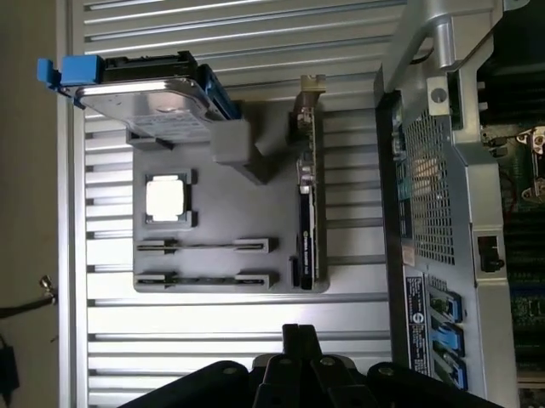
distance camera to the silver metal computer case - 21.3 centimetres.
